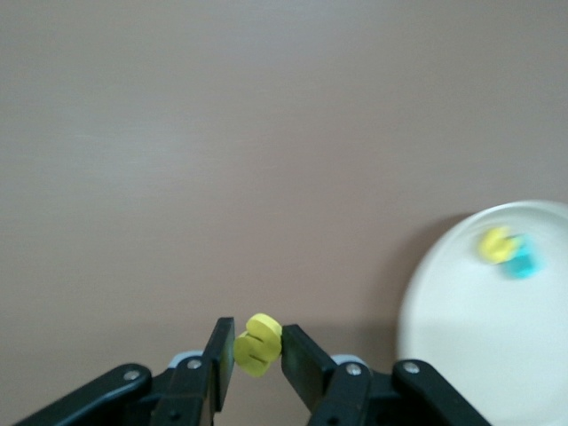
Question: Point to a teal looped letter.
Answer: <524, 263>

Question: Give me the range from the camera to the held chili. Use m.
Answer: Not in this picture

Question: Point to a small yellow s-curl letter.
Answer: <257, 343>

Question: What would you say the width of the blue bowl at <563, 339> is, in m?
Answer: Not visible

